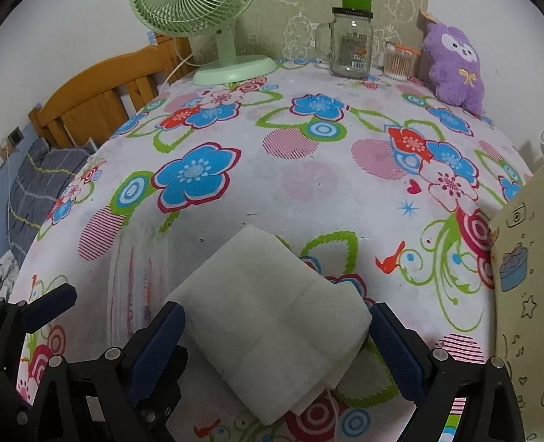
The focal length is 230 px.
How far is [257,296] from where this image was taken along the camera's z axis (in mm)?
103

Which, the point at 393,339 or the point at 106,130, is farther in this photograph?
the point at 106,130

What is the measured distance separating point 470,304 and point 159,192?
259 mm

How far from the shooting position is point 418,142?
0.21m

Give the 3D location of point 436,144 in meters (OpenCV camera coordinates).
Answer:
(0.190, -0.094, 0.212)

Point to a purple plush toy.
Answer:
[455, 64]

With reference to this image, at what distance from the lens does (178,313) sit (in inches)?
3.89

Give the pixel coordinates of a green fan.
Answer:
[209, 23]

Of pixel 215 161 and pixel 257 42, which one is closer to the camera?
pixel 215 161

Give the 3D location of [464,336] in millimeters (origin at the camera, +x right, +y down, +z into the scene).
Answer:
(119, 68, 93)

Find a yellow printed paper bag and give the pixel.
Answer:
(538, 303)

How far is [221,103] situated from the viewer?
29.5 centimetres

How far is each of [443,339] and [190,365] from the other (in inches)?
5.76

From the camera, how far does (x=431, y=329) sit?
0.10m

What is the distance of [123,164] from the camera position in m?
0.23

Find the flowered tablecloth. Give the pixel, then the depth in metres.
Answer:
(315, 177), 0.181 metres

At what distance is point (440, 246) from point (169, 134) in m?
0.30

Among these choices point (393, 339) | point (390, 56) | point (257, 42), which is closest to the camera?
point (393, 339)

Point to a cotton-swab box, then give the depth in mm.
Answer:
(396,62), 336 mm

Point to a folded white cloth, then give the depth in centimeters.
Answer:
(269, 321), 9.6 centimeters

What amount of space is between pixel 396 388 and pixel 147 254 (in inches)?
7.08

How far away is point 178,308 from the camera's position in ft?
0.33

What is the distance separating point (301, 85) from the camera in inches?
12.58
